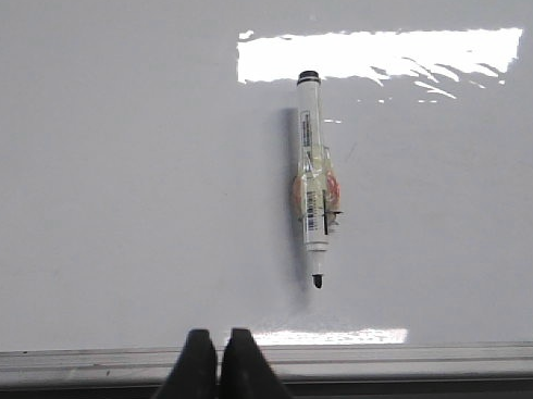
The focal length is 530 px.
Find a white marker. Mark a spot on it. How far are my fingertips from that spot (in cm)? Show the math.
Where the fingertips would meet: at (217, 367), depth ≈ 11.6 cm
White marker: at (317, 188), depth ≈ 31.9 cm
Ahead = object depth - fingertip depth = 31.9 - 11.6 = 20.3 cm
Right of the fingertips ≈ 5.9 cm
Down from the fingertips ≈ -4.9 cm
Straight-line distance = √(ahead² + right² + down²) = √(20.3² + 5.9² + (-4.9)²) = 21.7 cm
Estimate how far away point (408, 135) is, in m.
0.36
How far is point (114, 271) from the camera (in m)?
0.32
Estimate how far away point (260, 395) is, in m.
0.09
